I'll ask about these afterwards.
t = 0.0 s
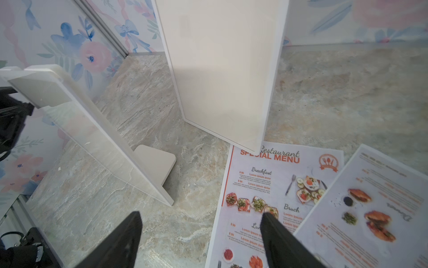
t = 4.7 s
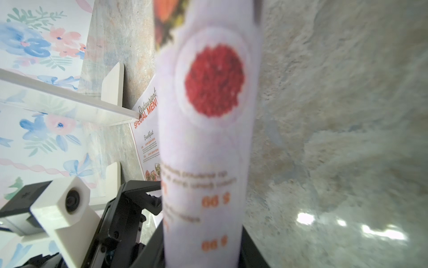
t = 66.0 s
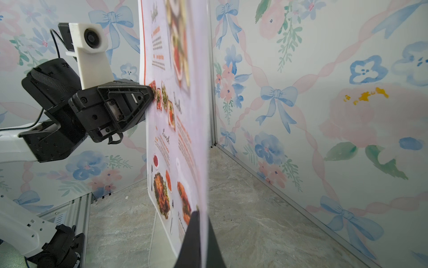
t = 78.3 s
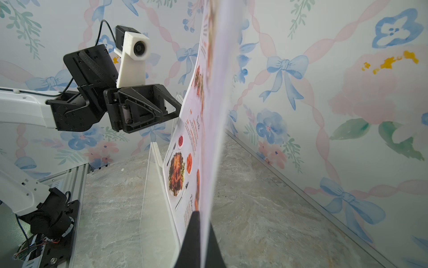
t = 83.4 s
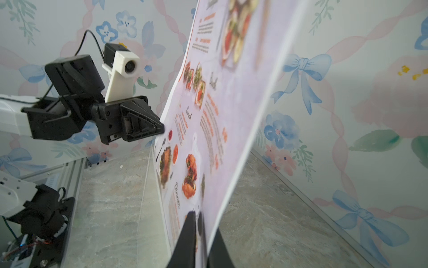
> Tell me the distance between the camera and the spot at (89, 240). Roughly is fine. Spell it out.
Forty-four centimetres
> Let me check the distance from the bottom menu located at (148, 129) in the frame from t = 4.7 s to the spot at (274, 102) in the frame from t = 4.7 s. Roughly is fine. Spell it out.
Twenty-two centimetres
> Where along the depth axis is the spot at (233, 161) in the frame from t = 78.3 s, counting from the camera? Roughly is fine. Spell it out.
Sixty-eight centimetres
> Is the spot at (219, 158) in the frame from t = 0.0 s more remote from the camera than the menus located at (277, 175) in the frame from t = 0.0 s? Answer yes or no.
Yes
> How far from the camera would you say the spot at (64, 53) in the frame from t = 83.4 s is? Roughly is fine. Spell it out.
Fifty centimetres
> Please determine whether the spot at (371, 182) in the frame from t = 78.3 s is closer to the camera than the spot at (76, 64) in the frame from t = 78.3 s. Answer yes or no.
No
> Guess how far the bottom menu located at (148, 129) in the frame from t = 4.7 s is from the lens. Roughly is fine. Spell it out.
Twenty-six centimetres
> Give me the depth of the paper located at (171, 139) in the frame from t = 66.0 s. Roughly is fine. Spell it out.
Fifteen centimetres
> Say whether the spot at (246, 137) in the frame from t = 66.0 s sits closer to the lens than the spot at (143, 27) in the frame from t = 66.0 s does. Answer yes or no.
No
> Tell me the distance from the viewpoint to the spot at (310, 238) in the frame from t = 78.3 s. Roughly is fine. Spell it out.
Forty-three centimetres
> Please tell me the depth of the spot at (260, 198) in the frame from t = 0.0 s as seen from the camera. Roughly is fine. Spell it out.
Thirty centimetres
